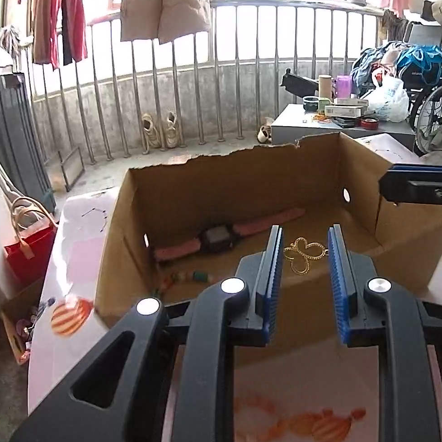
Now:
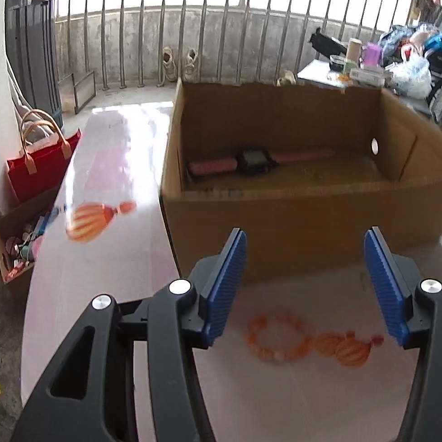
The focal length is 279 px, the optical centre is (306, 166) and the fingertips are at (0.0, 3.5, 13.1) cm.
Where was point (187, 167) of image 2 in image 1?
[151, 255]
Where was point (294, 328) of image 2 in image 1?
[266, 411]
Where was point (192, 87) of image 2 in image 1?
[141, 172]
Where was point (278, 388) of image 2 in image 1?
out of view
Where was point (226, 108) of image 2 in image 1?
[178, 188]
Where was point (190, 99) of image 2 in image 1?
[141, 185]
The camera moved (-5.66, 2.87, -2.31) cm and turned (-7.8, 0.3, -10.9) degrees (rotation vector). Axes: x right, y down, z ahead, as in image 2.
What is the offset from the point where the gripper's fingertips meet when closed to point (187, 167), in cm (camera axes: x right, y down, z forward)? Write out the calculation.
Match in image 1: (151, 255)
Lens distortion: too large to triangulate
Depth by eye ≈ 32.5 cm
Right of the camera ≈ -14.9 cm
Down from the camera ≈ 0.2 cm
Offset = (right, down, depth) - fingertips = (-14.9, 0.2, 32.5) - (0.0, 3.5, 13.1) = (-14.9, -3.3, 19.4) cm
Is that point where the fingertips would close? no
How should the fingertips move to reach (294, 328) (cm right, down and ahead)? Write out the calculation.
Match in image 1: (266, 411)
Lens distortion: too large to triangulate
Depth by eye ≈ 20.2 cm
Right of the camera ≈ -1.1 cm
Down from the camera ≈ 13.4 cm
Offset = (right, down, depth) - fingertips = (-1.1, 13.4, 20.2) - (0.0, 3.5, 13.1) = (-1.1, 9.9, 7.1) cm
Is that point where the fingertips would close? no
